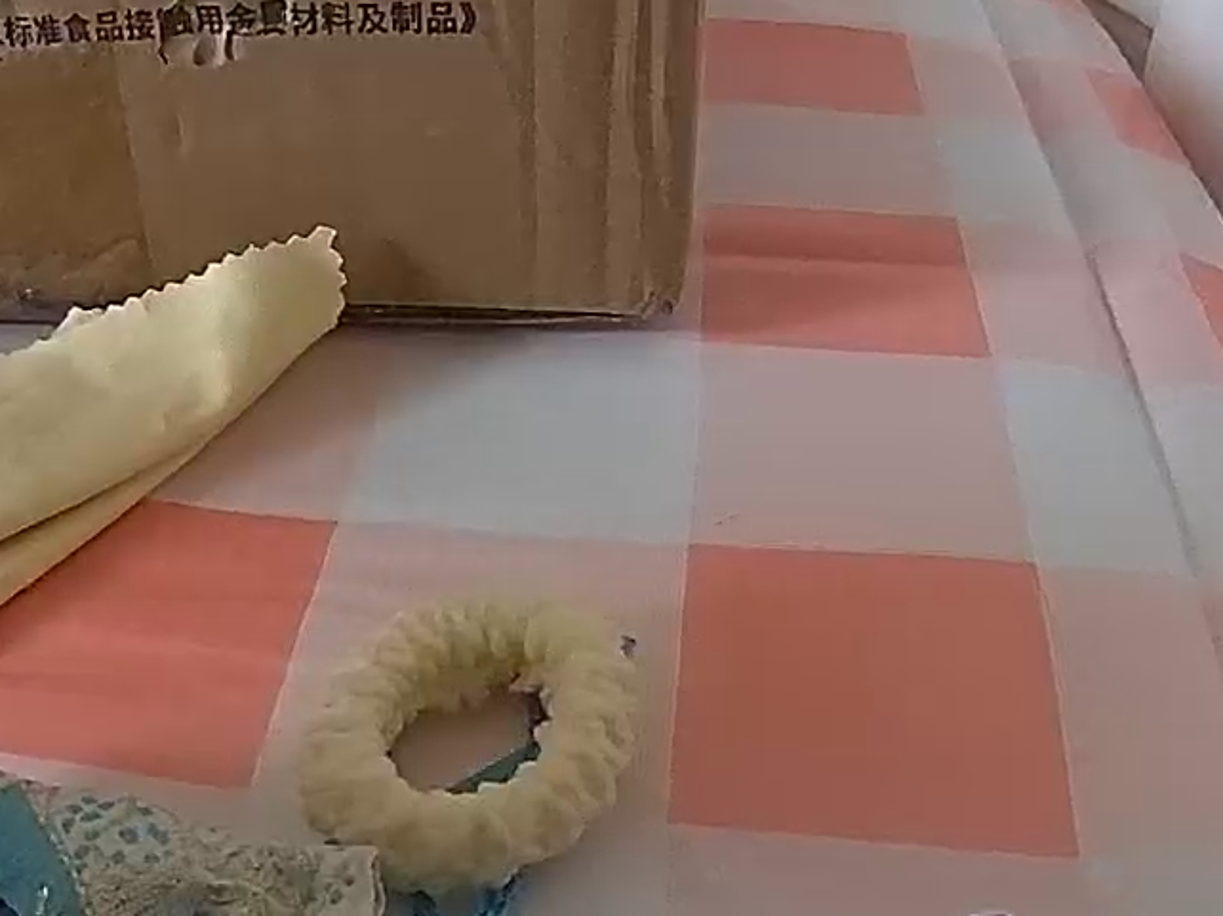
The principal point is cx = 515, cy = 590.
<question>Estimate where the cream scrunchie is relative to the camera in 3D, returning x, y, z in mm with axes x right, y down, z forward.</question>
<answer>-6, 8, 194</answer>
